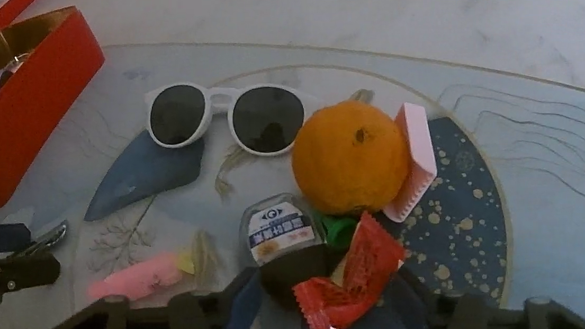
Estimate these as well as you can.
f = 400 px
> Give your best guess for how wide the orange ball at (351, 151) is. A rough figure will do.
around 5 cm
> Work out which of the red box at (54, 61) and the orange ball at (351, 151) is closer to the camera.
the orange ball
